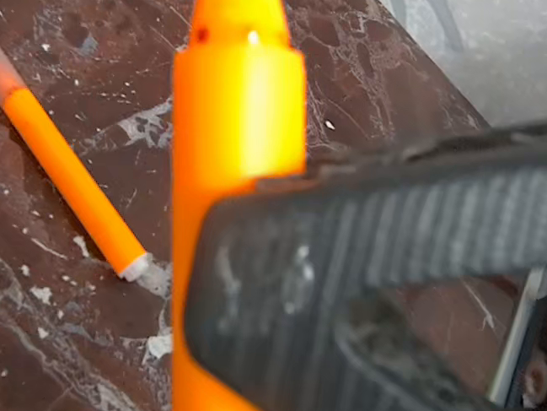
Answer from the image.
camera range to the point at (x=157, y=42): 34 centimetres
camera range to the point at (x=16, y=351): 22 centimetres
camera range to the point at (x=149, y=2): 36 centimetres
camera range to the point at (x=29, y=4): 30 centimetres
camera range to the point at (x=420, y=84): 51 centimetres
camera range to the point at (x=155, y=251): 28 centimetres
